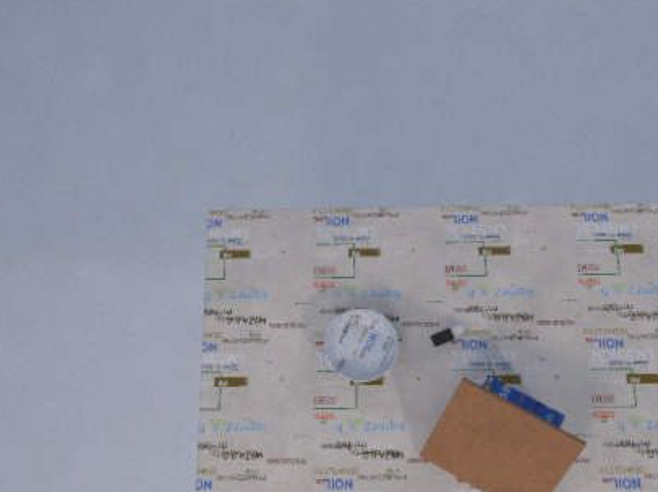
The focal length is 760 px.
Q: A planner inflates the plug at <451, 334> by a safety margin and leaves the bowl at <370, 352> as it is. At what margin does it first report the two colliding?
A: Around 0.045 m.
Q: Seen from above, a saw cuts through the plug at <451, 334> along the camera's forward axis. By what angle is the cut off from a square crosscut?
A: Around 23°.
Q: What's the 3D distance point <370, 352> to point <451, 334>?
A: Around 0.104 m.
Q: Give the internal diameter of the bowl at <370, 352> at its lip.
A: Around 0.090 m.
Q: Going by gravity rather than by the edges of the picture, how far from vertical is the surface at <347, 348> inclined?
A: Around 90°.
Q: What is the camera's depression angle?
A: Around 69°.
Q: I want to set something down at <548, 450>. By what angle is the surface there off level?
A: Around 46°.
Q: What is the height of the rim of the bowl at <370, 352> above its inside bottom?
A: Around 0.020 m.
